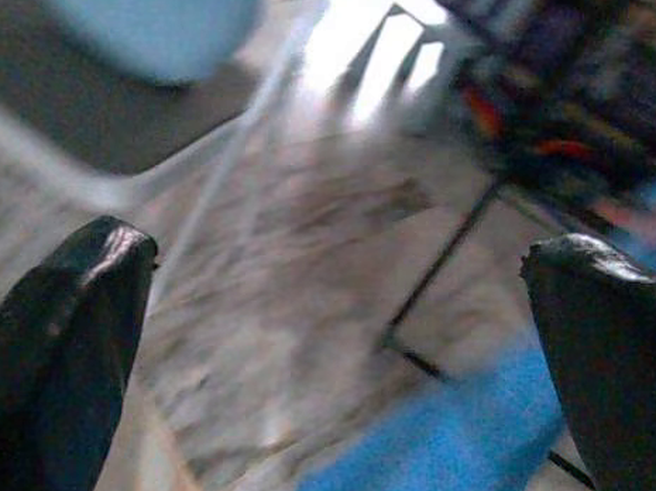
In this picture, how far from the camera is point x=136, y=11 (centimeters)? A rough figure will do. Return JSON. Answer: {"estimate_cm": 64}
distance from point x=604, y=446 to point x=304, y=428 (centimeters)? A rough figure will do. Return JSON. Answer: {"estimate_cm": 88}
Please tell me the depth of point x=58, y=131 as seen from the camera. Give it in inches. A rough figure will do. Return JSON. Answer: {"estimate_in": 23}
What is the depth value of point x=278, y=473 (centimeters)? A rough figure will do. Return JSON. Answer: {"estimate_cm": 86}
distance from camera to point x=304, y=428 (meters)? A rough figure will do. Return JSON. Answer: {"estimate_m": 0.92}
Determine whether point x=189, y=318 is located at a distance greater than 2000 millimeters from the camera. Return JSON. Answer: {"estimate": false}
